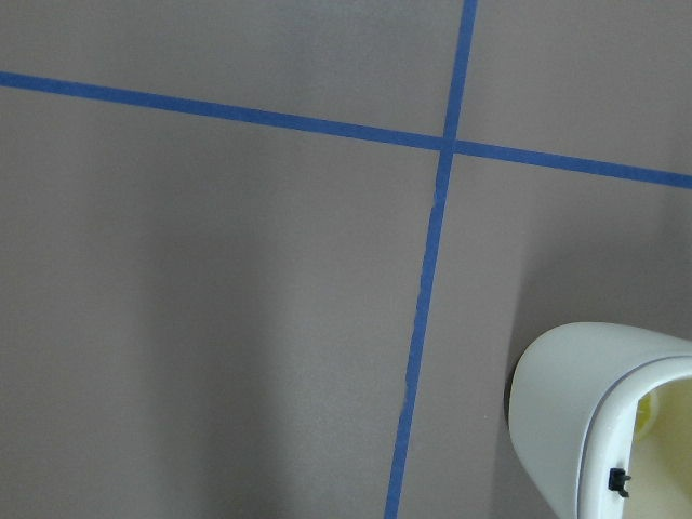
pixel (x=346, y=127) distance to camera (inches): 14.4
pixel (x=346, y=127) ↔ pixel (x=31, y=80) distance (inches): 8.9
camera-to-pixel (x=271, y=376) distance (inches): 14.8
